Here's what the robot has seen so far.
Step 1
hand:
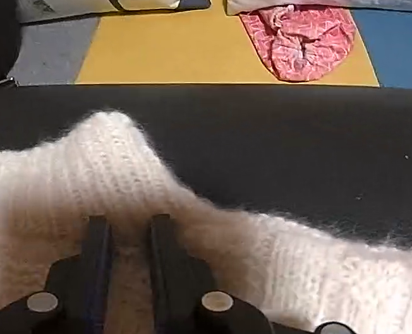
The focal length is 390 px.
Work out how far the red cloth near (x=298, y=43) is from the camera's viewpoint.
45.8 cm
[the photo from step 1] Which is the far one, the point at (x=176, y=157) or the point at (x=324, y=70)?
The point at (x=324, y=70)
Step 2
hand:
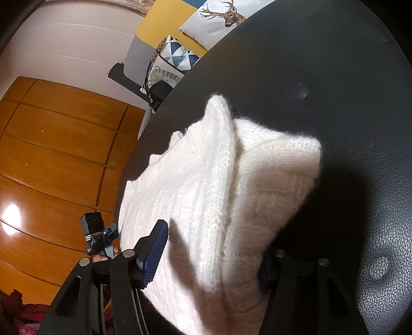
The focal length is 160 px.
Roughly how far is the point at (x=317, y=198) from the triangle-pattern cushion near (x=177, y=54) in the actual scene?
91.9 cm
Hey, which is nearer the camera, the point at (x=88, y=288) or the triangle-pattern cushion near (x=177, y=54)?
The point at (x=88, y=288)
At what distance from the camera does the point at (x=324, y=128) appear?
8.9 cm
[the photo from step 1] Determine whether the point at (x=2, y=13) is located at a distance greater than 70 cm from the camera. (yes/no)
No
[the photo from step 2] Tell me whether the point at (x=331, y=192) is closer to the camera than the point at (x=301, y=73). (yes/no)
Yes
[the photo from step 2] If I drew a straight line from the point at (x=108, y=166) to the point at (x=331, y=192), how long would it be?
150.4 cm
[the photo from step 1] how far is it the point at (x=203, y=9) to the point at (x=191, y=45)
8.2 cm
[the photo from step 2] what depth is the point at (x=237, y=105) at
18.2 cm
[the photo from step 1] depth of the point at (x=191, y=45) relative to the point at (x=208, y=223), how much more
38.1 cm
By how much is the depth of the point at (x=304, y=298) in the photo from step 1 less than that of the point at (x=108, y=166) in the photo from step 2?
115.1 cm
